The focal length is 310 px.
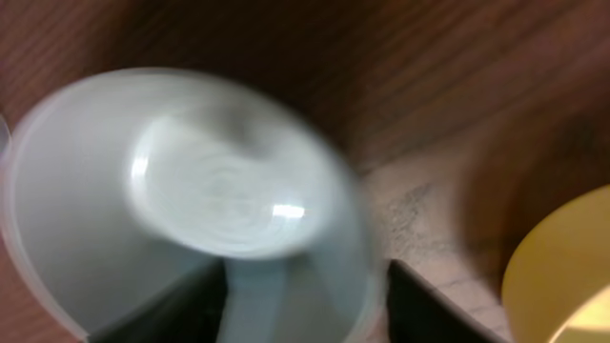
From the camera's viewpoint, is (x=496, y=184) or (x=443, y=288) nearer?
(x=496, y=184)

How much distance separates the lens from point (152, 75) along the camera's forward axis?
12.0cm

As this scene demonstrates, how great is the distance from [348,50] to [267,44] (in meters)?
0.030

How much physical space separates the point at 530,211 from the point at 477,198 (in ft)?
0.075

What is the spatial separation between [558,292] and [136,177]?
159 millimetres

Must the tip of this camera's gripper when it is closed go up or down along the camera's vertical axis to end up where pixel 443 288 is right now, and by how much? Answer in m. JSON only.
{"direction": "down", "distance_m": 0.022}

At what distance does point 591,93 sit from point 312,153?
102 millimetres

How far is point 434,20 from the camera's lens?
0.106 m

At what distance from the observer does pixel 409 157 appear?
12.5cm

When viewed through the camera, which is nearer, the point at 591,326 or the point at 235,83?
the point at 235,83

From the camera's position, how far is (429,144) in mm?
122

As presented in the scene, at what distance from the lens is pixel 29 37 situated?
0.404ft

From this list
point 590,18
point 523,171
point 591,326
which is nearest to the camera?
point 590,18

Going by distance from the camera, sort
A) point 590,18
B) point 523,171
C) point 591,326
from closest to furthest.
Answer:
1. point 590,18
2. point 523,171
3. point 591,326

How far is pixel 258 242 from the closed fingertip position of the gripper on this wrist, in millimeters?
46

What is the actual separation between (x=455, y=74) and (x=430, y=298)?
81mm

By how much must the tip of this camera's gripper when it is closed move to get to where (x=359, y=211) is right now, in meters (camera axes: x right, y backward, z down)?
(0.025, -0.037, -0.017)

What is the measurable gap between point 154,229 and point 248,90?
7.6cm

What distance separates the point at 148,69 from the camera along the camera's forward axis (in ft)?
0.402

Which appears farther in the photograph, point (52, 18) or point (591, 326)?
point (591, 326)

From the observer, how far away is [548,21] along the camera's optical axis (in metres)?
0.102

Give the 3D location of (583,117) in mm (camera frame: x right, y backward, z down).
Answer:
(103, -112, -19)

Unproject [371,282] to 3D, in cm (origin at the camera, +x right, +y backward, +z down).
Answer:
(3.1, -13.8, 5.0)

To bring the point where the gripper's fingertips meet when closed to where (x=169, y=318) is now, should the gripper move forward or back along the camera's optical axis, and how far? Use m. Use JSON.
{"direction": "back", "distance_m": 0.037}

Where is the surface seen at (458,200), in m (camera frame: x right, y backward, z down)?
(0.066, -0.130, 0.013)

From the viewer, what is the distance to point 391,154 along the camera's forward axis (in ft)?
0.411

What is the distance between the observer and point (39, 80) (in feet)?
0.425
